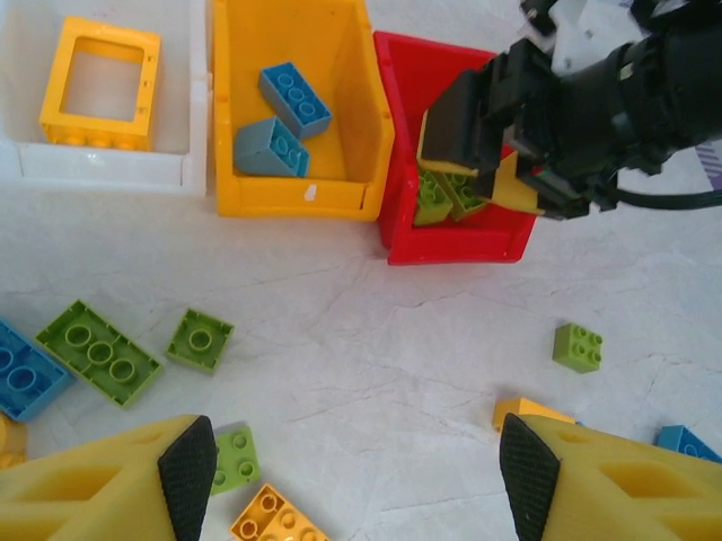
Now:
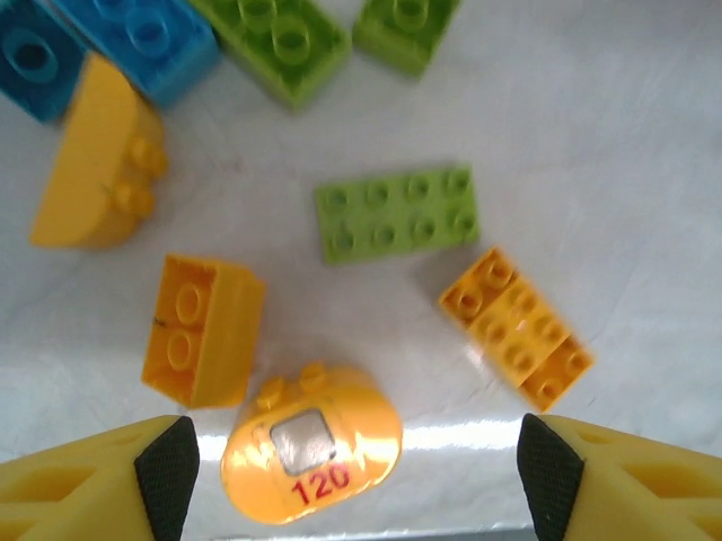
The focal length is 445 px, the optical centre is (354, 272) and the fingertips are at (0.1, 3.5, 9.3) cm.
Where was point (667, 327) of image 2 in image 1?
[405, 514]
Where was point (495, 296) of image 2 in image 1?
[268, 521]
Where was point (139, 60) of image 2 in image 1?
[12, 395]
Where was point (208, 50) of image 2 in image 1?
[64, 380]
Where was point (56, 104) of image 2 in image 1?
out of view
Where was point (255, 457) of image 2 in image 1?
out of view
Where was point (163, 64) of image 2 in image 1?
[29, 396]
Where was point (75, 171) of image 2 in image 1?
out of view
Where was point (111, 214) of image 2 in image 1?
out of view
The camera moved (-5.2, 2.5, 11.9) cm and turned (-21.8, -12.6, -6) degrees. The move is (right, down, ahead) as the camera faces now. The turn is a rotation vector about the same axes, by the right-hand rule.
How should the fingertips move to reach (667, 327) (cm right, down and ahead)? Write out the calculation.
In image 1: (405, 514)
Lens distortion: small
Corrected for the turn = (405, 514) rotated by (21.8, 12.6, 6) degrees = (481, 338)
Parallax in x = 481 − 667 = -186 px
Pixels from centre = 481 − 354 = 127 px
Depth = (focal length × move right − pixels from centre × move ahead) / parallax = (445 × (-5.2) − 127 × 11.9) / (-186) = (-2314 − 1511.3) / (-186) = -3825.3 / (-186) = 20.6 cm
Right of the camera ≈ 14.7 cm
Down from the camera ≈ 2.6 cm
Offset = (right, down, depth) − fingertips = (14.7, 2.6, 20.6) − (0.1, 3.5, 9.3) = (14.6, -0.9, 11.3) cm
Would closing now pinch that exact spot? no
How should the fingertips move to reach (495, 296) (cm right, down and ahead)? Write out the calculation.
In image 1: (268, 521)
Lens distortion: small
Corrected for the turn = (268, 521) rotated by (21.8, 12.6, 6) degrees = (358, 323)
Parallax in x = 358 − 495 = -137 px
Pixels from centre = 358 − 354 = 4 px
Depth = (focal length × move right − pixels from centre × move ahead) / parallax = (445 × (-5.2) − 4 × 11.9) / (-137) = (-2314 − 47.6) / (-137) = -2361.6 / (-137) = 17.2 cm
Right of the camera = (x − centre x) × depth / focal length = (495 − 354) × 17.2 / 445 = 5.4 cm
Down from the camera = (y − centre y) × depth / focal length = (296 − 272) × 17.2 / 445 = 0.9 cm
Offset = (right, down, depth) − fingertips = (5.4, 0.9, 17.2) − (0.1, 3.5, 9.3) = (5.3, -2.6, 7.9) cm
Would closing now pinch that exact spot? no
